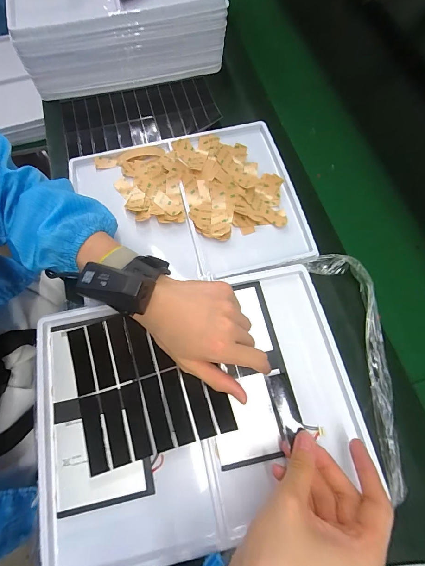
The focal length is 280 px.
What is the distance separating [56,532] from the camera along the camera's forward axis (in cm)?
27.3

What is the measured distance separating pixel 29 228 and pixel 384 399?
43.6 cm

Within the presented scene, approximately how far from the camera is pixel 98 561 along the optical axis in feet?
0.902

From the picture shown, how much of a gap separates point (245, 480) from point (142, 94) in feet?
1.924

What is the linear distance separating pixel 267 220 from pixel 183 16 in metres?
0.325

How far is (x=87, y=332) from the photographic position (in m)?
0.315

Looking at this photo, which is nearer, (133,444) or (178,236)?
(133,444)

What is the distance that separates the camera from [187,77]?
1.532ft

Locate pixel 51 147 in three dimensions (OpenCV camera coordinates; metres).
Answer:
(-0.285, -0.241, 0.447)

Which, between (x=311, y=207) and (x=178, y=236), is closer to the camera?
(x=178, y=236)

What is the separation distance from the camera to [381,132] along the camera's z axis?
2.282ft

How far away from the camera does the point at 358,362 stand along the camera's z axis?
1.219ft

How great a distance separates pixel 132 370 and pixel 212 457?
11.5 centimetres

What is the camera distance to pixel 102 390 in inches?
11.96

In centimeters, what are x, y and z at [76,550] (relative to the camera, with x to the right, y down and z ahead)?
(-12.6, 24.0, 27.6)

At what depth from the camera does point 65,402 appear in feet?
0.978

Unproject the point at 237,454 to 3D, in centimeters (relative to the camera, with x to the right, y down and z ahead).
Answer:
(2.2, 16.7, 30.7)

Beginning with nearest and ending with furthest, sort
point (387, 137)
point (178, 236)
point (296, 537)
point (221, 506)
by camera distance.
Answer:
point (296, 537)
point (221, 506)
point (178, 236)
point (387, 137)

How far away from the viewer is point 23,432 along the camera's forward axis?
1.287 ft

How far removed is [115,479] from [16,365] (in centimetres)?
22.3

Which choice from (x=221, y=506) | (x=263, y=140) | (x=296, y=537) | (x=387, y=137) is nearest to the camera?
(x=296, y=537)

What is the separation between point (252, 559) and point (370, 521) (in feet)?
0.307

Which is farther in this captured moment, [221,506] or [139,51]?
[139,51]
